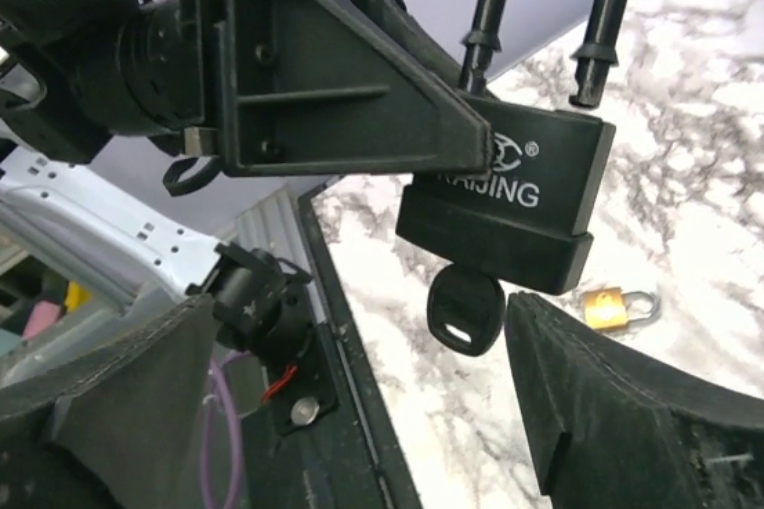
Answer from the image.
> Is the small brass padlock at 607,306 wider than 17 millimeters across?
yes
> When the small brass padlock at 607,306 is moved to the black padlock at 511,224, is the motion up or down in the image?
up
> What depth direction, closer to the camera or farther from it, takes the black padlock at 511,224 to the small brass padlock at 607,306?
farther
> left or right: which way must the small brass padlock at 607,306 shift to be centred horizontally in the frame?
left
